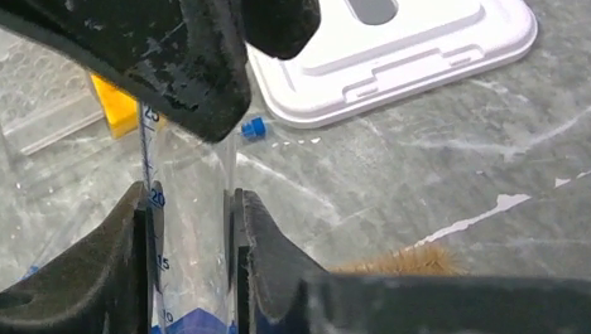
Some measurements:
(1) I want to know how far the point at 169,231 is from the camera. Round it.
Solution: Looks like 5 inches.
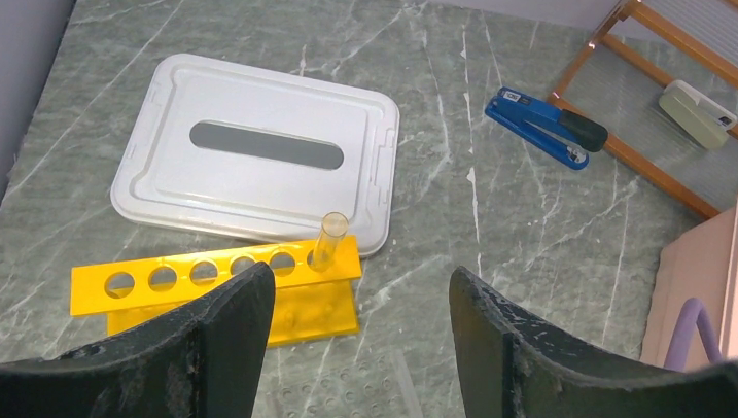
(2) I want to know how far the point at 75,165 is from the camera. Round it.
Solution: Looks like 19 inches.
